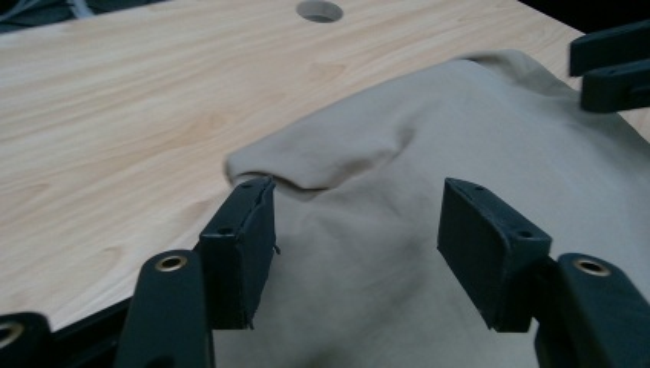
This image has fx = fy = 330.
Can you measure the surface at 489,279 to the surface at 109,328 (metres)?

about 0.081 metres

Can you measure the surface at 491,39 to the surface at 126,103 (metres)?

about 0.356 metres

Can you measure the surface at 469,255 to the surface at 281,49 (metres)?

about 0.267 metres

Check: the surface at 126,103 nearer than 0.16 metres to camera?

no

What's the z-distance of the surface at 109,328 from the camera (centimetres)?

about 6.5 centimetres

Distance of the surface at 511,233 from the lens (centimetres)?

about 7.1 centimetres

